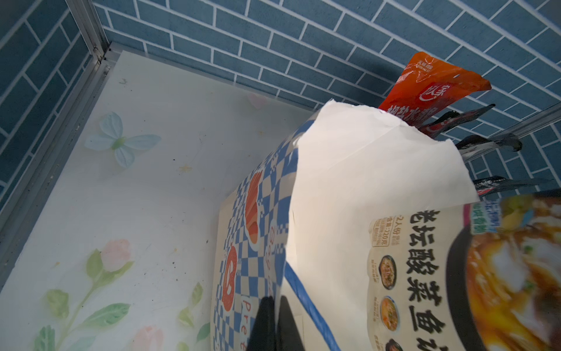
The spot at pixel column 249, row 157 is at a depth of 45.5 centimeters.
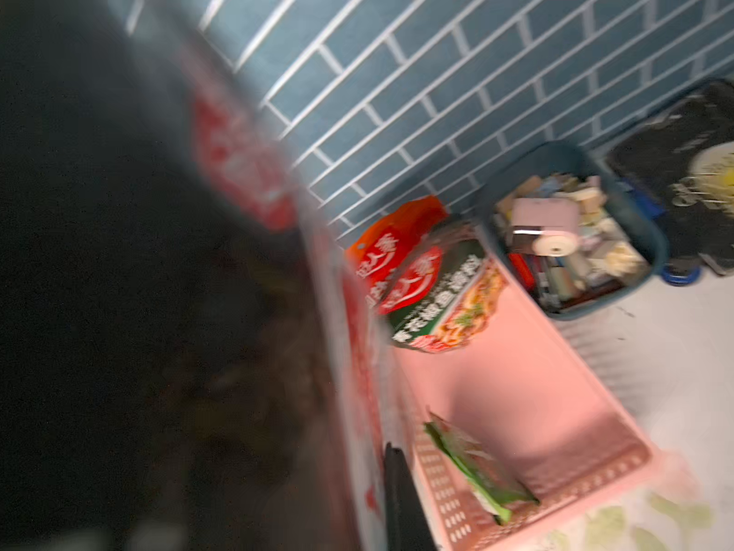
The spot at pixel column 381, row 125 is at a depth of 44.4 centimeters.
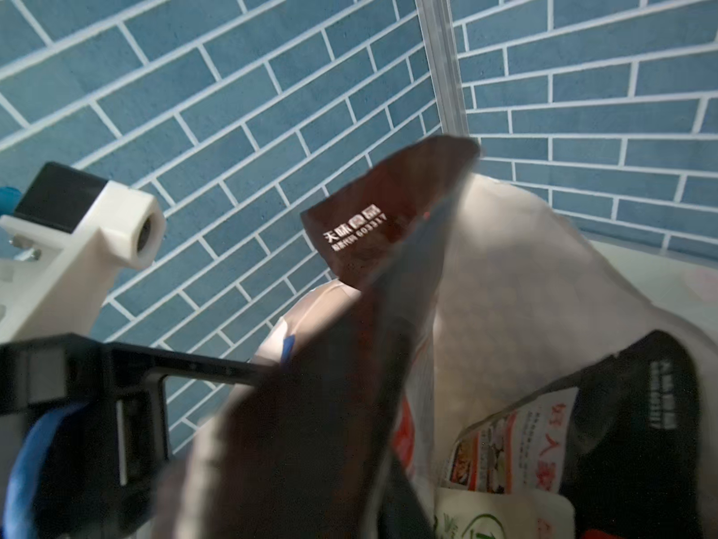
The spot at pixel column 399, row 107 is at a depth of 49.3 centimeters.
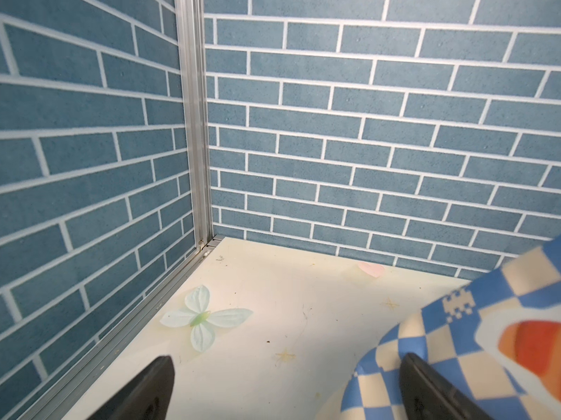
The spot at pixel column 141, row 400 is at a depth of 6.9 centimeters.
